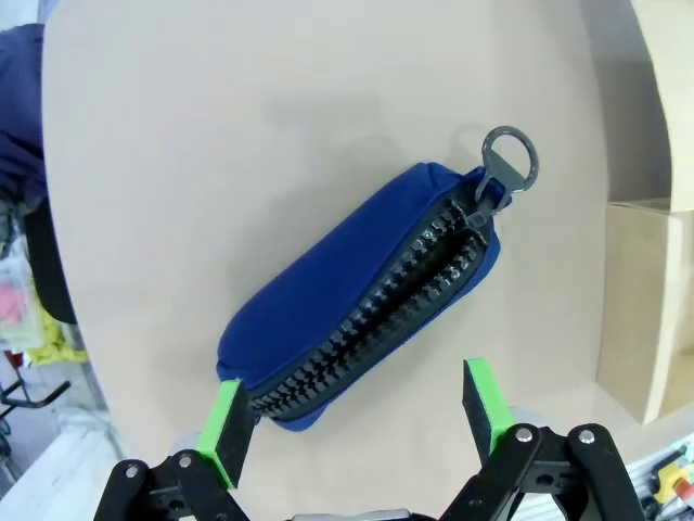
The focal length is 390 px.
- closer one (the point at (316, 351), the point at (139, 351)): the point at (316, 351)
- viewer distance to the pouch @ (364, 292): 21.4 centimeters
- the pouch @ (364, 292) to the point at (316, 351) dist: 4.4 centimeters
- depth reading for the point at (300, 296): 25.2 centimeters
